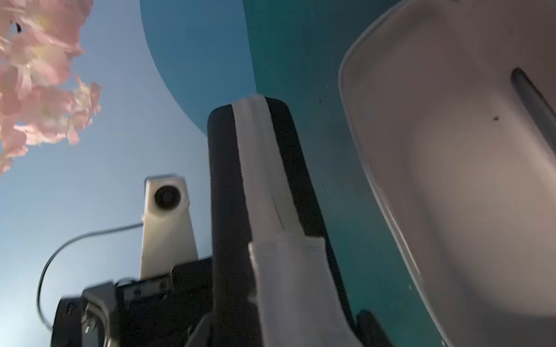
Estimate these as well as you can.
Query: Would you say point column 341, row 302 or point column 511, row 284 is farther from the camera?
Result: Farther: point column 511, row 284
